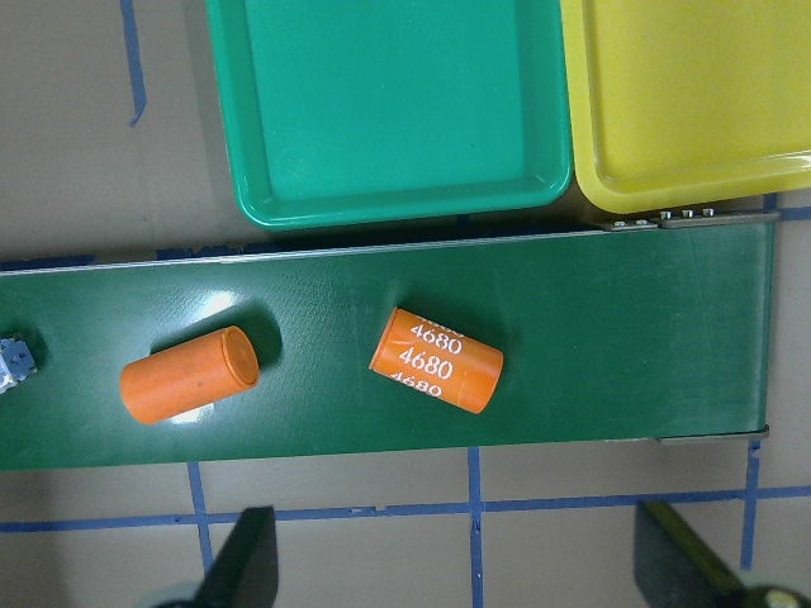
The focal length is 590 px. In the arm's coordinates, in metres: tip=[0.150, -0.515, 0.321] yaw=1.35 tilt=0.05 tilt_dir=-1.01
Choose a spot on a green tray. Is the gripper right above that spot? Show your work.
Green tray: pixel (378, 110)
Going straight down, the gripper lands at: (439, 339)
Error right in the image ≈ -0.042 m
Error up in the image ≈ 0.162 m
Image right, in the arm's axes = (cos(yaw), sin(yaw)) = (cos(1.35), sin(1.35)) = (0.219, 0.976)
Image up, in the arm's axes = (-sin(yaw), cos(yaw)) = (-0.976, 0.219)
Move = error right * image right + error up * image up = -0.042 * (0.219, 0.976) + 0.162 * (-0.976, 0.219) = (-0.167, -0.006) m
Goal = tip + move = (0.150, -0.515) + (-0.167, -0.006) = (-0.017, -0.521) m
Distance to move = sqrt((-0.167)^2 + (-0.006)^2) = 0.167 m
Lined up (within 0.02 m)? 0.167 >= 0.02, so no
